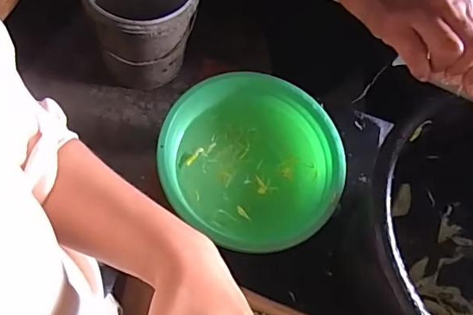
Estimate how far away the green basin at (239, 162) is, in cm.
60.8
